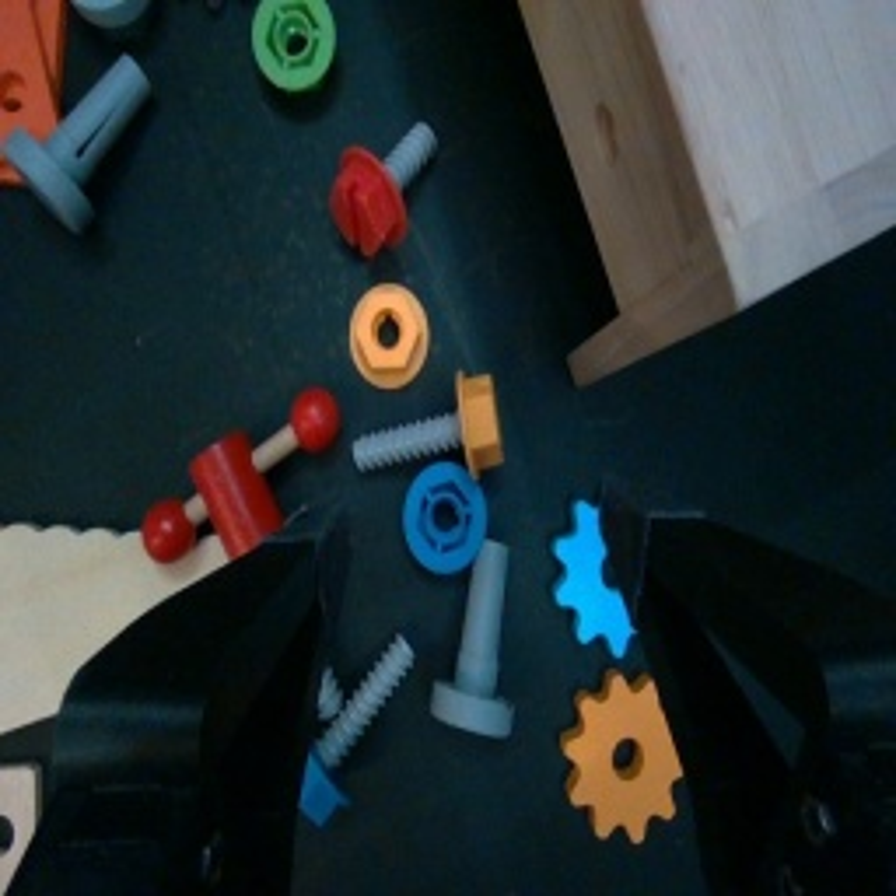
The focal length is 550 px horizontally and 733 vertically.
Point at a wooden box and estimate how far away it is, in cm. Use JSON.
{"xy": [754, 141], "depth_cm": 11.6}
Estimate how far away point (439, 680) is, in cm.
23.7
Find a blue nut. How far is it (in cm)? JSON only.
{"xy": [442, 519], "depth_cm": 23.4}
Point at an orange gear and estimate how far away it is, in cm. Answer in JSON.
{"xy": [624, 754], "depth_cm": 24.0}
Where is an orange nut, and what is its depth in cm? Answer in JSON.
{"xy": [390, 337], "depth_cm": 24.1}
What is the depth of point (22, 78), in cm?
23.0
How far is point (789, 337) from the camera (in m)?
0.249
